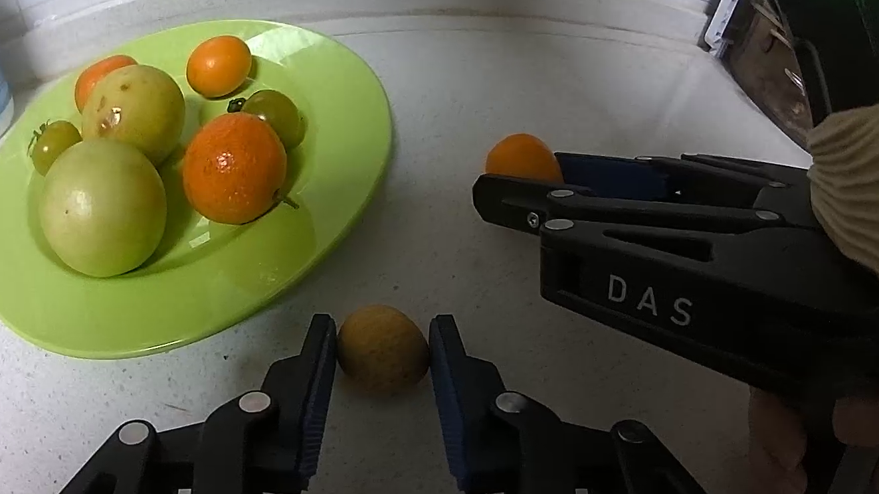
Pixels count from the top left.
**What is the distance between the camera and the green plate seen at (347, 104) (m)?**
Looks like 0.18 metres.

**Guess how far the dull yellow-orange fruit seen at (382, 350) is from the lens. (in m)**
Around 0.11 metres.

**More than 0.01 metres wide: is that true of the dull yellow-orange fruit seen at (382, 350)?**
Yes

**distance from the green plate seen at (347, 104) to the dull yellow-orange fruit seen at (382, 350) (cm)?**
I get 12 centimetres.

